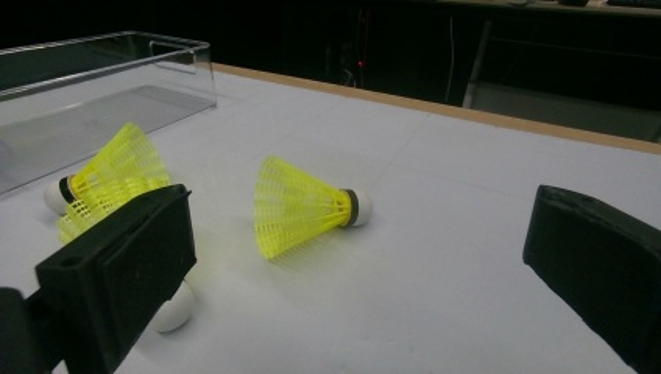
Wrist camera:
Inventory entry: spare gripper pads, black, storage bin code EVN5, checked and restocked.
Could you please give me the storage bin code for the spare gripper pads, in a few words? Bin code EVN5
At what distance from the camera does pixel 563,250 appear? (Unit: centimetres) 7.5 cm
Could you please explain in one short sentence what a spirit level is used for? A spirit level is used to check whether a surface is perfectly horizontal or vertical.
Work out how far pixel 468,52 is from the camera's viewpoint. (Unit: centimetres) 127.1 cm
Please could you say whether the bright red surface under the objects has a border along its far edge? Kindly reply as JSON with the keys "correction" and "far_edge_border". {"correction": "The surface is white, not bright red.", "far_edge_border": true}
Measure how much further back pixel 198,190 is relative to the shuttlecock at pixel 301,208. (Unit: centimetres) 6.8 cm
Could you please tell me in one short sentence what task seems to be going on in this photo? A gripper seems to be about to pick up shuttlecocks, perhaps to put them in the clear box.
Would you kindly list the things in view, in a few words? Yellow shuttlecocks, clear plastic box, black gripper fingers, white tabletop
